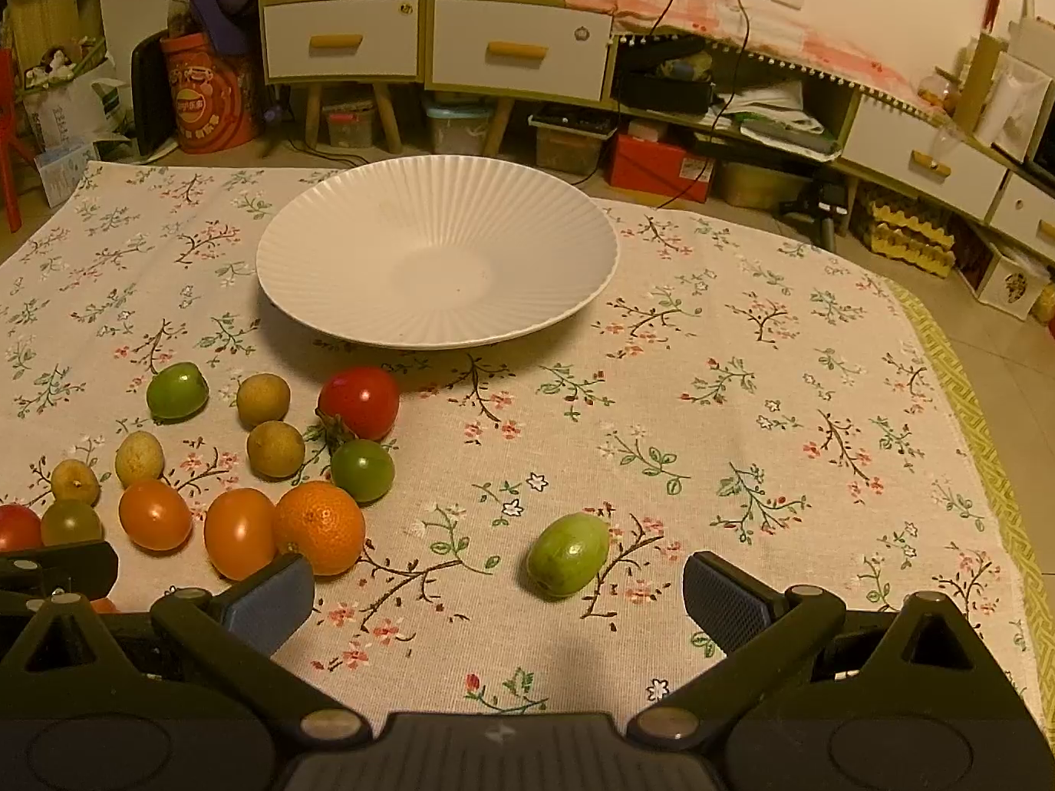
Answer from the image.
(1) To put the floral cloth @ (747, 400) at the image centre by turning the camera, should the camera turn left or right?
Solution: right
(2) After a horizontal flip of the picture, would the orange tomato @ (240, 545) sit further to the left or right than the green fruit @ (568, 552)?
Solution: right
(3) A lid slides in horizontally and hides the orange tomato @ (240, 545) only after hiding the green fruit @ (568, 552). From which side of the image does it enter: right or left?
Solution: right
